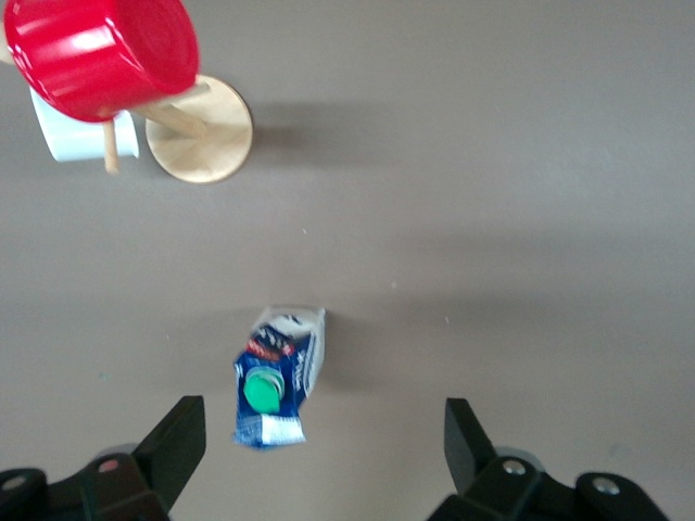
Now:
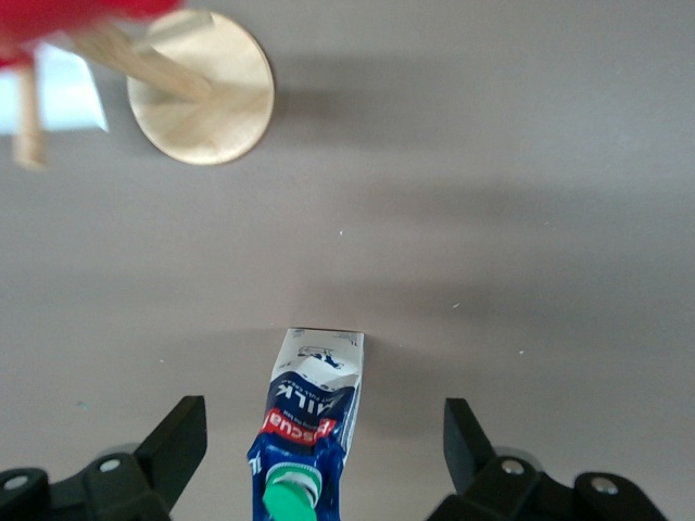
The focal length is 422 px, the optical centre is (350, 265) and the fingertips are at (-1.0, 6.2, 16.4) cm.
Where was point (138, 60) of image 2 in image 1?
[161, 111]
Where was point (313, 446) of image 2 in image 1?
[278, 360]
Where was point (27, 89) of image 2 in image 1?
[112, 136]
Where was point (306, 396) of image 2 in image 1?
[276, 339]
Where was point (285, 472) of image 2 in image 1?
[259, 372]
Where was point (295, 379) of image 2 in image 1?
[268, 327]
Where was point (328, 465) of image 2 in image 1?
[289, 373]
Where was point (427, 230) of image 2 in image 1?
[369, 228]
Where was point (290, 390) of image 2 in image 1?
[264, 333]
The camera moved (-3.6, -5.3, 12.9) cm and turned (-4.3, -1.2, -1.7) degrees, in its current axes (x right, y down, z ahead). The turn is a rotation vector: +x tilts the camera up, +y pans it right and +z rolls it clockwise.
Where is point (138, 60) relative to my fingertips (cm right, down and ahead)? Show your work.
Match in image 1: (161, 111)
Lens distortion: small
Without the rotation = (161, 111) rotated by (4.3, 1.2, 1.7) degrees = (171, 70)
Disparity in x = 171 - 138 = 33 px
Pixels from centre = 171 - 350 = -179 px
Depth = (focal length * move right - pixels from centre * move ahead) / disparity = (422 * (-3.6) - (-179) * 12.9) / 33 = (-1519.2 - (-2309.1)) / 33 = 789.9 / 33 = 23.9 cm
Right of the camera ≈ -12.2 cm
Down from the camera ≈ -11.8 cm
From the fingertips = (right, down, depth) - fingertips = (-12.2, -11.8, 23.9) - (-1.0, 6.2, 16.4) = (-11.2, -18.0, 7.5) cm
Between the fingers? no
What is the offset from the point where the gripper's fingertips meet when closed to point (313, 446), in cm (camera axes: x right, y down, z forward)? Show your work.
Match in image 1: (278, 360)
Lens distortion: small
Without the rotation = (278, 360) rotated by (4.3, 1.2, 1.7) degrees = (286, 325)
Disparity in y = 325 - 446 = -121 px
Pixels from centre = 325 - 265 = 60 px
Depth = (focal length * move down - pixels from centre * move ahead) / disparity = (422 * (-5.3) - 60 * 12.9) / (-121) = (-2236.6 - 774) / (-121) = -3010.6 / (-121) = 24.9 cm
Right of the camera = (x - centre x) * depth / focal length = (313 - 350) * 24.9 / 422 = -2.2 cm
Down from the camera = (y - centre y) * depth / focal length = (446 - 265) * 24.9 / 422 = 10.7 cm
From the fingertips = (right, down, depth) - fingertips = (-2.2, 10.7, 24.9) - (-1.0, 6.2, 16.4) = (-1.2, 4.5, 8.5) cm
Between the fingers? no
